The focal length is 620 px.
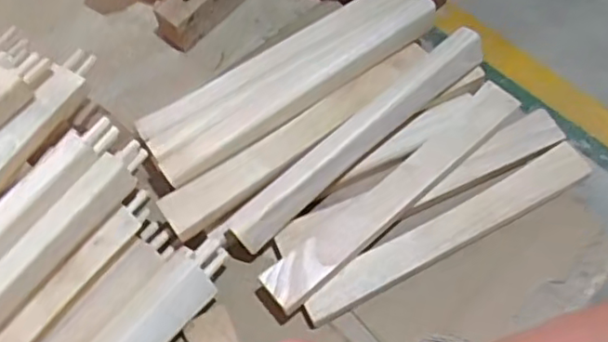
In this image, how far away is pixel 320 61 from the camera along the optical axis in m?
0.719

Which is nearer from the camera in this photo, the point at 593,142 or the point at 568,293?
the point at 568,293

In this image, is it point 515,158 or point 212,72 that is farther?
point 212,72

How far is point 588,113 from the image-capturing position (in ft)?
5.464

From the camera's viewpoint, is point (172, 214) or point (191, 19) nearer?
point (172, 214)

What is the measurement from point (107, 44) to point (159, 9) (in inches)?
3.42

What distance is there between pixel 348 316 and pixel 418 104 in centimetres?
27.0

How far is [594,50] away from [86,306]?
1.592 m

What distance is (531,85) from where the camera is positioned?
5.474 feet

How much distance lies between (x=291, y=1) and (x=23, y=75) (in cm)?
37.8

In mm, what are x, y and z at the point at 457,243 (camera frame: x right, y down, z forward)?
(174, 81, 703)

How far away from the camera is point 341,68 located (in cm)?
70.8

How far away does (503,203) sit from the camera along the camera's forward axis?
71.5 cm

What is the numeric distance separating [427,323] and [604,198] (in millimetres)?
1060

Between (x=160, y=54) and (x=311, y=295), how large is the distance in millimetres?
395

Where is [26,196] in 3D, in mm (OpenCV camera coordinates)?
(-270, 25, 606)

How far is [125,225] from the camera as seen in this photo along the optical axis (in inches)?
26.40

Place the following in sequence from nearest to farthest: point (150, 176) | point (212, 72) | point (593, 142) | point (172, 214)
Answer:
point (172, 214) → point (150, 176) → point (212, 72) → point (593, 142)

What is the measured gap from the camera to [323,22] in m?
0.749

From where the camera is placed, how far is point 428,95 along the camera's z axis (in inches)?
29.98

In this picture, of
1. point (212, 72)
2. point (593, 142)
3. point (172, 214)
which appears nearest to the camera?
point (172, 214)

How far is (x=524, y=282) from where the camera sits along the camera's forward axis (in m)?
0.700

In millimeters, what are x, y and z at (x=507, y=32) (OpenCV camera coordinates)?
(565, -384, 1731)
